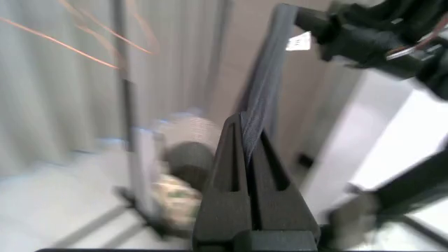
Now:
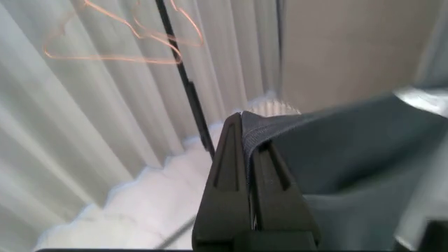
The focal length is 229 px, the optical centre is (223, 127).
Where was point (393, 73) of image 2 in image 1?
[293, 114]
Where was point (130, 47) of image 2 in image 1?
[62, 30]
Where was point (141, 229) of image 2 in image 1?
[28, 233]
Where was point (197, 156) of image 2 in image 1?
[114, 158]
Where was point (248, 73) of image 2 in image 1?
[180, 87]
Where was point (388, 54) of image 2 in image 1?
[291, 98]
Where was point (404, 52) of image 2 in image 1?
[302, 99]
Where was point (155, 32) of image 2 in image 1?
[95, 24]
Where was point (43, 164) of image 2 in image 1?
out of view
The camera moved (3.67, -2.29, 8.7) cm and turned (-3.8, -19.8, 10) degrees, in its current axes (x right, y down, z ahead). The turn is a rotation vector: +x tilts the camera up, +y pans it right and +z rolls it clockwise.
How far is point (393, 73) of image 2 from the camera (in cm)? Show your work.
Same point in image 1: (293, 114)
Lens distortion: small
With the camera's turn undone = (293, 114) rotated by (3.8, 19.8, -10) degrees = (389, 72)
Parallax in x = 389 - 393 = -4 px, too small to triangulate
Depth by eye ≈ 110.5 cm
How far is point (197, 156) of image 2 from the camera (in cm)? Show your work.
Same point in image 1: (114, 158)
Lens distortion: small
With the camera's turn undone = (114, 158) rotated by (3.8, 19.8, -10) degrees = (205, 151)
Parallax in x = 205 - 197 = 8 px, too small to triangulate
Depth by eye ≈ 153.7 cm
